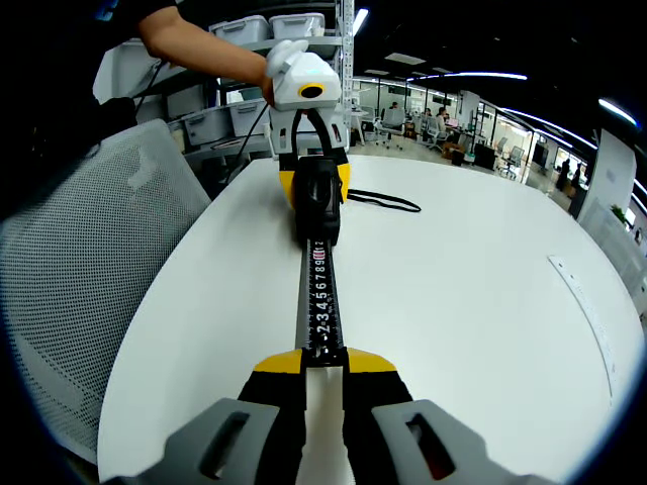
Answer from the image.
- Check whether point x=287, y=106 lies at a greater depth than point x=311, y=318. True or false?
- True
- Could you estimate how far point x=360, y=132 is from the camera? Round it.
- Somewhere near 143 inches.
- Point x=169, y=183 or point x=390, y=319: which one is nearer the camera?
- Looks like point x=390, y=319.
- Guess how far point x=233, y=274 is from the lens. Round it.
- Around 8 inches.
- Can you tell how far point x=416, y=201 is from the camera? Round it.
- That's 13 inches.
